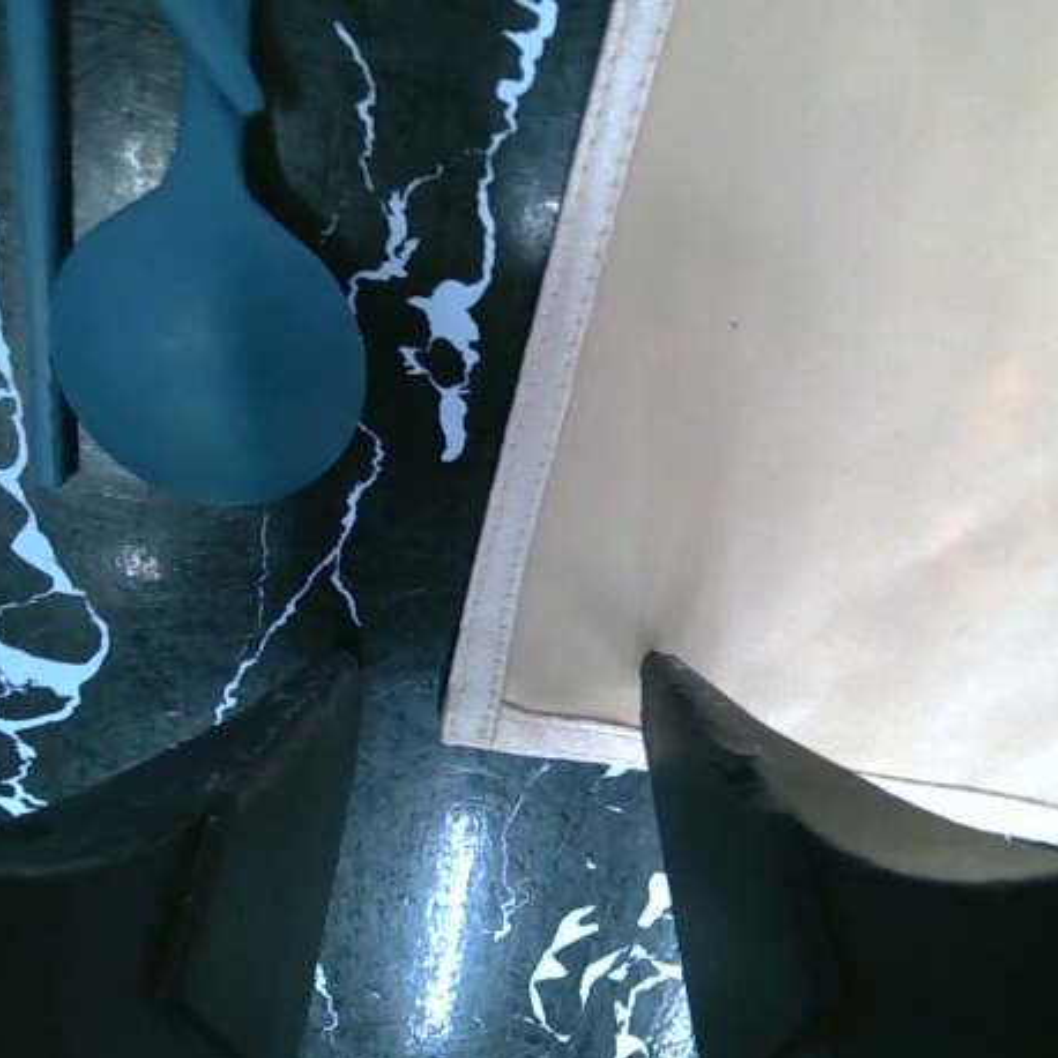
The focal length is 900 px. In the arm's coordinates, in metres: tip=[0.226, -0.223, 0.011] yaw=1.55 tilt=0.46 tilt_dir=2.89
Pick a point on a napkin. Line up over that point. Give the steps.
Napkin: pixel (876, 393)
Spot straight below the gripper: (495, 665)
Offset right in the image ≈ 0.060 m
Offset up in the image ≈ 0.046 m
Image right, in the arm's axes = (cos(yaw), sin(yaw)) = (cos(1.55), sin(1.55)) = (0.021, 1.000)
Image up, in the arm's axes = (-sin(yaw), cos(yaw)) = (-1.000, 0.021)
Move = offset right * image right + offset up * image up = 0.060 * (0.021, 1.000) + 0.046 * (-1.000, 0.021) = (-0.045, 0.061) m
New position = tip + move = (0.226, -0.223) + (-0.045, 0.061) = (0.181, -0.162) m
Distance to move = sqrt((-0.045)^2 + 0.061^2) = 0.076 m
Already lined up (within 0.02 m)? 0.076 >= 0.02, so no
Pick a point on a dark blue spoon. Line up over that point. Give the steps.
Dark blue spoon: pixel (206, 347)
Spot straight below the gripper: (495, 665)
Offset right in the image ≈ -0.039 m
Offset up in the image ≈ 0.055 m
Image right, in the arm's axes = (cos(yaw), sin(yaw)) = (cos(1.55), sin(1.55)) = (0.021, 1.000)
Image up, in the arm's axes = (-sin(yaw), cos(yaw)) = (-1.000, 0.021)
Move = offset right * image right + offset up * image up = -0.039 * (0.021, 1.000) + 0.055 * (-1.000, 0.021) = (-0.056, -0.038) m
New position = tip + move = (0.226, -0.223) + (-0.056, -0.038) = (0.170, -0.261) m
Distance to move = sqrt((-0.056)^2 + (-0.038)^2) = 0.068 m
Already lined up (within 0.02 m)? 0.068 >= 0.02, so no
